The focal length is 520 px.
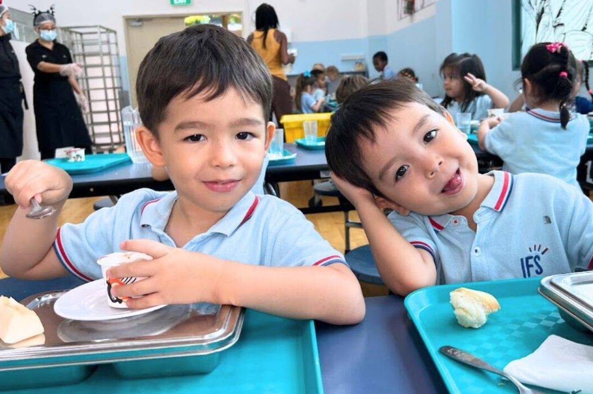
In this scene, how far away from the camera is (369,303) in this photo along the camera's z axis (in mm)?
763

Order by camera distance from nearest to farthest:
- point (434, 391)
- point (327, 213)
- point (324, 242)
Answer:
point (434, 391) → point (324, 242) → point (327, 213)

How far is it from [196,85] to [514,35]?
4.79 meters

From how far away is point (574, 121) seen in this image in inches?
75.6

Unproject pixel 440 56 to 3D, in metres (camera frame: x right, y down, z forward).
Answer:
(1.60, -1.57, 5.74)

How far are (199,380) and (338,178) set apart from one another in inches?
21.0

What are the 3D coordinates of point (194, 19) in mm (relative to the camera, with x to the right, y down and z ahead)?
(-1212, -2116, 6212)

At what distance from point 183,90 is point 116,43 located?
8592mm

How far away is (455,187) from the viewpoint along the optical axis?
3.02 ft

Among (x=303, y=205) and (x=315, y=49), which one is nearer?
(x=303, y=205)

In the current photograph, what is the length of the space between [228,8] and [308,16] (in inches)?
53.4

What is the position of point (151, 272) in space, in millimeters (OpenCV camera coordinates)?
(-180, 93, 649)

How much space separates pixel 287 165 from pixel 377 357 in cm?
134

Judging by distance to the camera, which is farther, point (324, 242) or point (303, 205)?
point (303, 205)

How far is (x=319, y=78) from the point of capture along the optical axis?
7646 millimetres

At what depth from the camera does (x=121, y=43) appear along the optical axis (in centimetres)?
875

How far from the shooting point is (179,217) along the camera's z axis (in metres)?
1.00

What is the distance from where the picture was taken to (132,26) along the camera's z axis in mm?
8831

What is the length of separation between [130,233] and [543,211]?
2.58 feet

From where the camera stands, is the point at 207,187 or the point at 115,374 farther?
the point at 207,187

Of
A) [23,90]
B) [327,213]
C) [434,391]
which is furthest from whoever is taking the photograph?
[23,90]

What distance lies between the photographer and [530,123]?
1.93 meters

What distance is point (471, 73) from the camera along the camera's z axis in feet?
10.8
